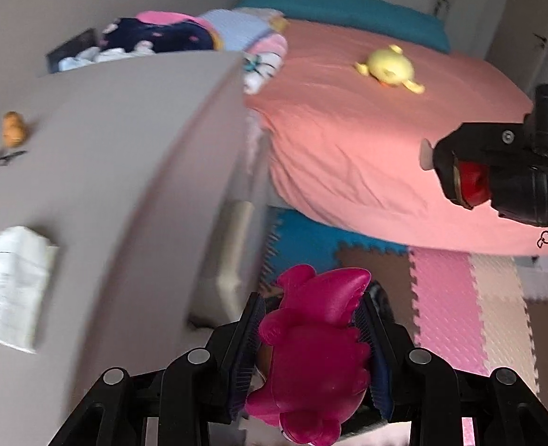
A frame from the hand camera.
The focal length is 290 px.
**Is pixel [453, 19] nearer to the point the photo was taken from than pixel [141, 87]? Return a boolean.**
false

**How far is pixel [229, 366] from me, looking through this camera, in millimeters?**
around 76 mm

**Depth to pixel [321, 64], please. Report lengths in millimeters.**
around 992 mm

**What is the distance between the camera and pixel [113, 277], in millimeters?**
around 163 mm

**Quick one: pixel [455, 328] or pixel [399, 41], which is farther out from the camera?**
pixel [399, 41]

**So how far is pixel [399, 41] from pixel [229, 366], in millimeters?**
around 1934 mm

